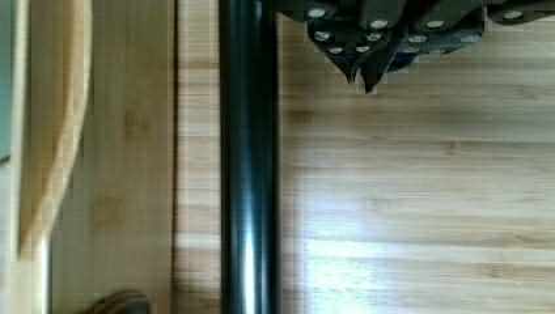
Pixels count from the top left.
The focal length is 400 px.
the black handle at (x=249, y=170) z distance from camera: 13.5 centimeters
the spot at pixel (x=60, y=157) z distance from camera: 12.2 centimeters
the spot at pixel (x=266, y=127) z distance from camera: 13.9 centimeters
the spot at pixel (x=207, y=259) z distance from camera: 19.7 centimeters
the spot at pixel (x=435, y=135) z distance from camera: 19.5 centimeters
